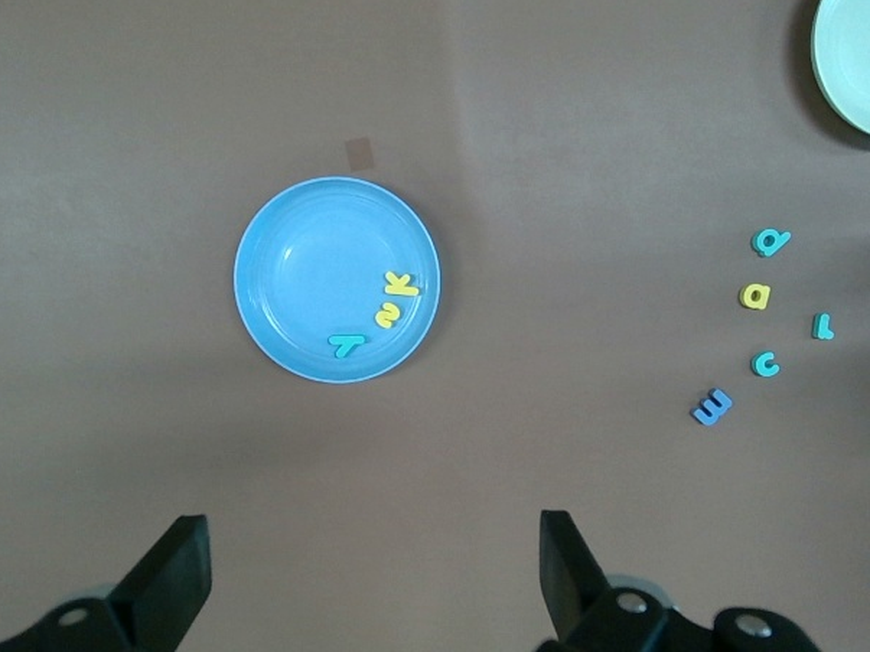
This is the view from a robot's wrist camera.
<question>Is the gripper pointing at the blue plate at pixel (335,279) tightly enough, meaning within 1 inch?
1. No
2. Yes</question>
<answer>1</answer>
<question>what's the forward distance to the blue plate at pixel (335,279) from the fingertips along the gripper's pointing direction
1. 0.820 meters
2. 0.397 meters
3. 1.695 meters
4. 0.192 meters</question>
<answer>2</answer>
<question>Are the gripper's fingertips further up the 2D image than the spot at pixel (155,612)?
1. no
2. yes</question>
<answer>2</answer>
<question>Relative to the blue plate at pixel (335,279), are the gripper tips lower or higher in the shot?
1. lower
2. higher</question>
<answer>1</answer>
